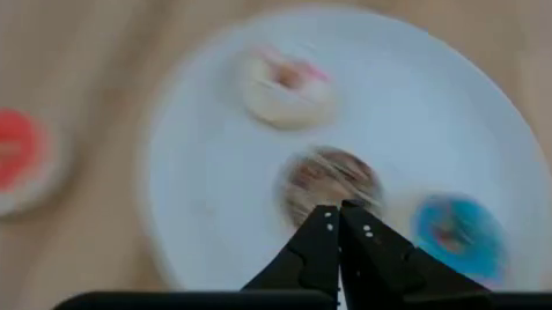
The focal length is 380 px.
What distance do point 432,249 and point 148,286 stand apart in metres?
0.121

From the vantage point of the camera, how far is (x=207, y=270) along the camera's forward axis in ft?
0.494

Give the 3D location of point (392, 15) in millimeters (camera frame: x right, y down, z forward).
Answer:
(80, -95, 249)

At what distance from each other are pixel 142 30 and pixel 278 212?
0.448 feet

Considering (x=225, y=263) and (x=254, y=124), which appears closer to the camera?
(x=225, y=263)

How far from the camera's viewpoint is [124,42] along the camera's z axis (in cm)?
21.9

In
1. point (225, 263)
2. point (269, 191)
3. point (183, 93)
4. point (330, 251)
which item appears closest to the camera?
point (330, 251)

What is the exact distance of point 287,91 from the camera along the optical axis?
0.681 ft

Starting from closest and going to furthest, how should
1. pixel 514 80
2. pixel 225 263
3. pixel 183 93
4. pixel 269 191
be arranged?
pixel 225 263
pixel 269 191
pixel 183 93
pixel 514 80

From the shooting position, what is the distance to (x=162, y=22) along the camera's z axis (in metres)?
0.228

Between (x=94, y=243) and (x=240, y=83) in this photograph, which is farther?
(x=240, y=83)

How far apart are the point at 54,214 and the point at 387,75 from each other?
0.606 feet

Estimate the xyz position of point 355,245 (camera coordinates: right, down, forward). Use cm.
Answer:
(1.7, 2.0, 8.0)

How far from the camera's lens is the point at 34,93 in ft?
0.651

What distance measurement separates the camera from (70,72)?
8.12 inches

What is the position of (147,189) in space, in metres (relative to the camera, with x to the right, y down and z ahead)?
(-0.059, 0.016, 0.176)

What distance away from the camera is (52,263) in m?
0.161

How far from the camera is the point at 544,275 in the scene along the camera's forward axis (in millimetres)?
172

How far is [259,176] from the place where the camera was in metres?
0.183

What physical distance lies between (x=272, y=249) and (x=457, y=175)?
0.335 ft

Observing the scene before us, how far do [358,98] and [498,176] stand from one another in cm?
8.5

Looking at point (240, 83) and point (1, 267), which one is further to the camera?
point (240, 83)

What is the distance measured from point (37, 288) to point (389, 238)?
0.148 m
